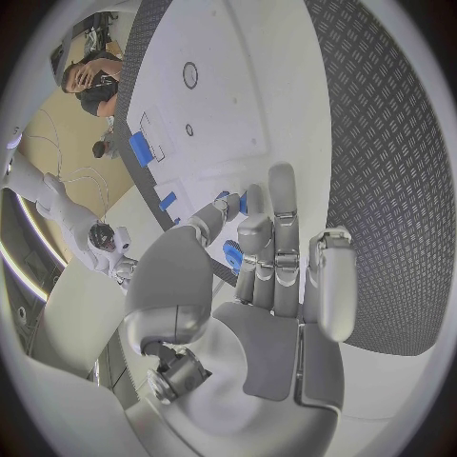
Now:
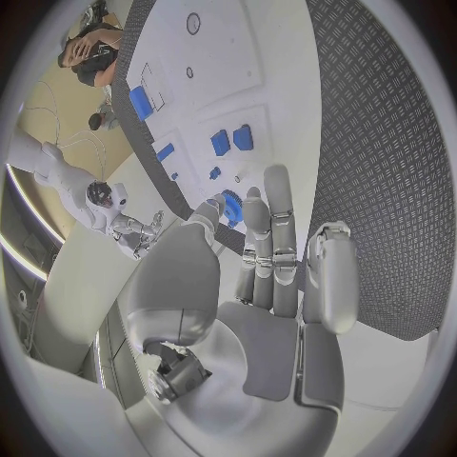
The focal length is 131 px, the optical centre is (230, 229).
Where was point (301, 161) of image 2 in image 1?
[306, 224]
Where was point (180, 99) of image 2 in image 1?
[181, 153]
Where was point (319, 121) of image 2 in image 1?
[325, 188]
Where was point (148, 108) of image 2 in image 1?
[148, 155]
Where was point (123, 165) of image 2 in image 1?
[125, 197]
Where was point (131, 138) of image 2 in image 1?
[133, 176]
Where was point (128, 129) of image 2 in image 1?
[129, 167]
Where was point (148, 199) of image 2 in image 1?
[150, 231]
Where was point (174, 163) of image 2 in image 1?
[178, 210]
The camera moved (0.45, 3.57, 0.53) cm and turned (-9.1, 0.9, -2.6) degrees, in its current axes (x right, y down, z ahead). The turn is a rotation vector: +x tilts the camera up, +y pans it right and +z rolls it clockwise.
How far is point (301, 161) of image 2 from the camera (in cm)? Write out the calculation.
Same point in image 1: (306, 224)
Lens distortion: too large to triangulate
Estimated depth ≈ 11.4 cm
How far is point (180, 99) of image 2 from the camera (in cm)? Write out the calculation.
Same point in image 1: (181, 153)
Lens distortion: too large to triangulate
Estimated depth ≈ 14.8 cm
